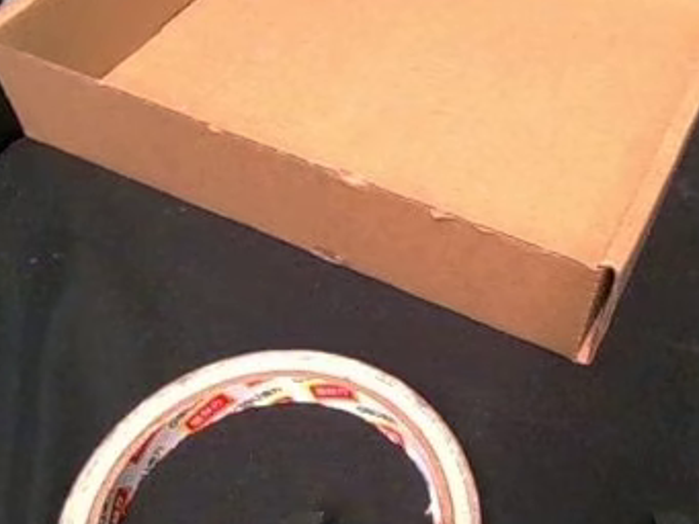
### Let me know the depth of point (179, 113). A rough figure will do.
Estimated at 225mm.

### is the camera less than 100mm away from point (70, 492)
No.

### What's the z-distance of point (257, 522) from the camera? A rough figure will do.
188mm, roughly.

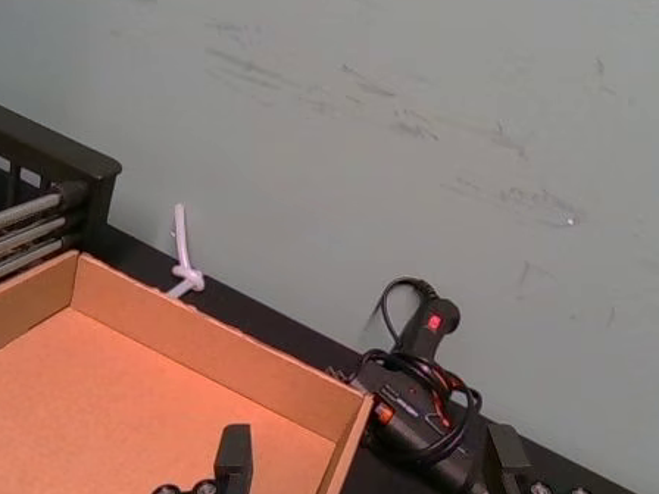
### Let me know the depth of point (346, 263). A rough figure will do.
Estimated at 423mm.

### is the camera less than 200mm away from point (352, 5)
No.

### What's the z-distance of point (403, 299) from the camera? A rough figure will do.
416mm, roughly.

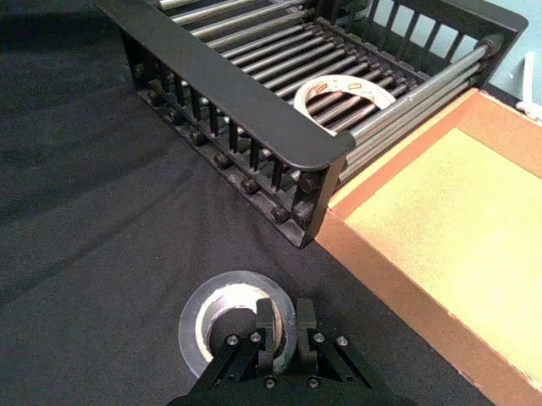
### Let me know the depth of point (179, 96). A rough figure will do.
Estimated at 266mm.

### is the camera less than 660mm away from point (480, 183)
Yes.

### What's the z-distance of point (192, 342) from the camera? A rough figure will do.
176mm, roughly.

